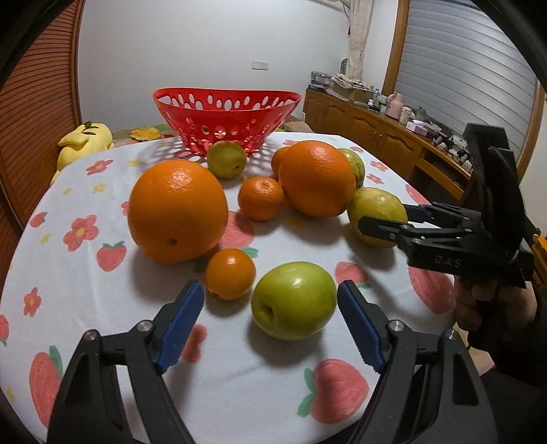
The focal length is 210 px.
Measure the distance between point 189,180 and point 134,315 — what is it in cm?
10.7

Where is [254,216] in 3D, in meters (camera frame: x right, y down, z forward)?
(-0.016, -0.009, 0.199)

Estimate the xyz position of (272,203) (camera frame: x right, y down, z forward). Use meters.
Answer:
(0.001, -0.021, 0.194)

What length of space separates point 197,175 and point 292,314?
0.106 metres

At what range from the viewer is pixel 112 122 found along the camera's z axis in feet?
4.777

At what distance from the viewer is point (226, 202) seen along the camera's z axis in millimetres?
157

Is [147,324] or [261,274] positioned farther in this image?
[261,274]

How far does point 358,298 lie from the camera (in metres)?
0.088

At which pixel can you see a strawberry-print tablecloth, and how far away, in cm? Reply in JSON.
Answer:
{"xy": [103, 307], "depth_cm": 11.5}

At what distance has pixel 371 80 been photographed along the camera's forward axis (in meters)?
1.620

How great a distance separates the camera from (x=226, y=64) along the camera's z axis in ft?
5.139

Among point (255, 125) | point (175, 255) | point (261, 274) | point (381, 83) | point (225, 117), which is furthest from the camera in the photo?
point (381, 83)

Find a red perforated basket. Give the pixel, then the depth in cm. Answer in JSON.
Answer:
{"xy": [226, 113], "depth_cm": 21.8}

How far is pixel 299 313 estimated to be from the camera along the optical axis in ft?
0.334

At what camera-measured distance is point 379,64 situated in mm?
1437

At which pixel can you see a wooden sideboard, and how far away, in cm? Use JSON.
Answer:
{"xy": [376, 137], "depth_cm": 139.0}

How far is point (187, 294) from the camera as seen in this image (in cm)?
9.1

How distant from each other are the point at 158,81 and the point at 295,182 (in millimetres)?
2110

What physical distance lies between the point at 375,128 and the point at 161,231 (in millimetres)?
1717

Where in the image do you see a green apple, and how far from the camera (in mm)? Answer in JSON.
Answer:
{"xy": [294, 301], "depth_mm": 103}

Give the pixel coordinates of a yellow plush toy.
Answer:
(84, 142)

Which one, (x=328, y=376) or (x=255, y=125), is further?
(x=255, y=125)
